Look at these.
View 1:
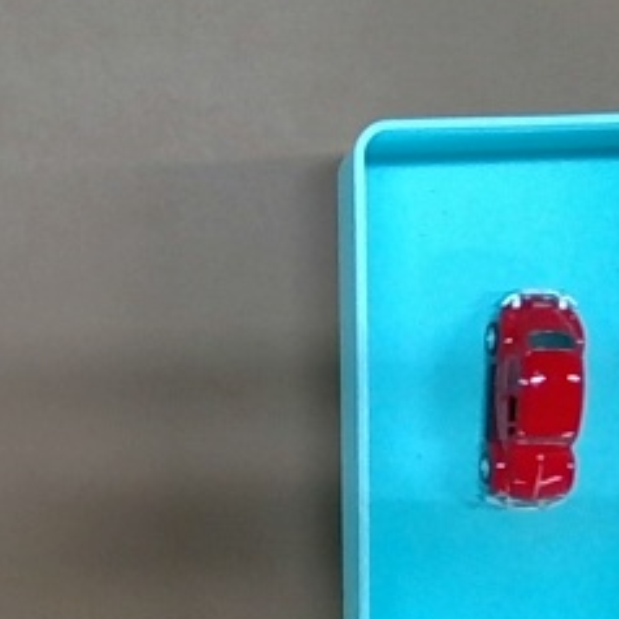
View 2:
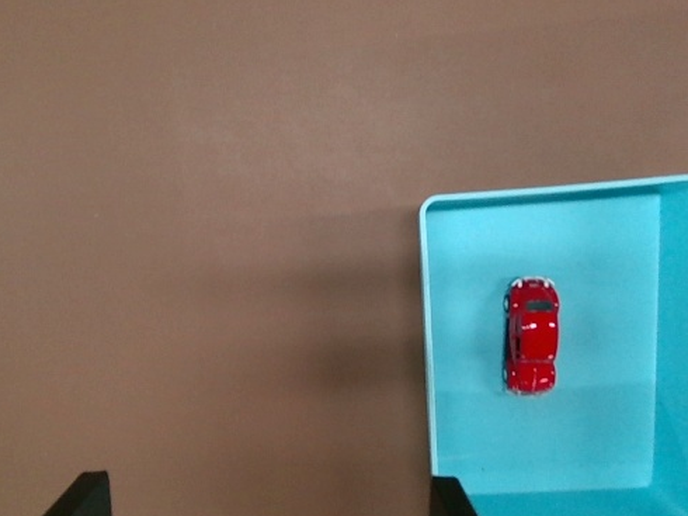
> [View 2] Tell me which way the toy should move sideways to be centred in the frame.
left
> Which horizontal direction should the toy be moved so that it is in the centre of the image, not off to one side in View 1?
left
